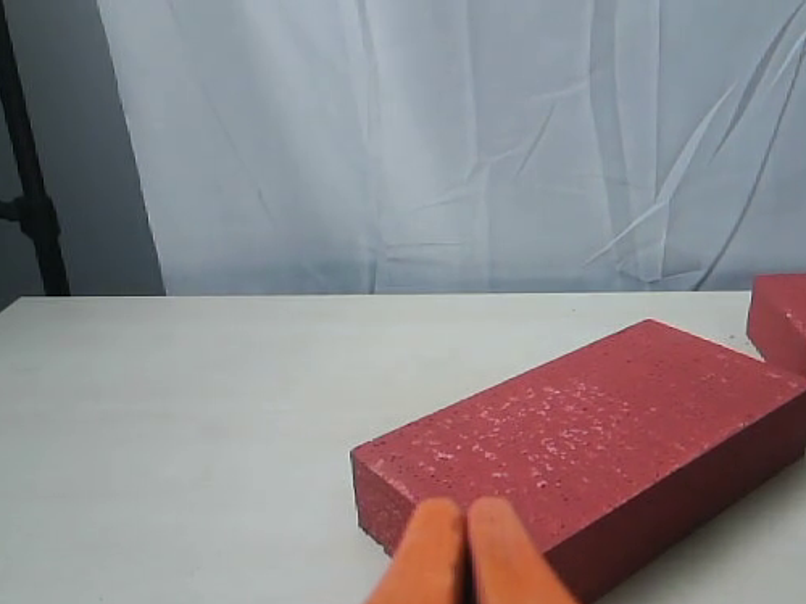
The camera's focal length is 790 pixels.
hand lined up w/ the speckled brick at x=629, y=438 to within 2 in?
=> nope
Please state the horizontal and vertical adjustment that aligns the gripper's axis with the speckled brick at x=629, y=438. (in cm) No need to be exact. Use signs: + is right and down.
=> (9, 11)
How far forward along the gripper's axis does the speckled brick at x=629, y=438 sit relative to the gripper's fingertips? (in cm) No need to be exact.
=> 26
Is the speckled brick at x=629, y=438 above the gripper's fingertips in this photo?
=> yep
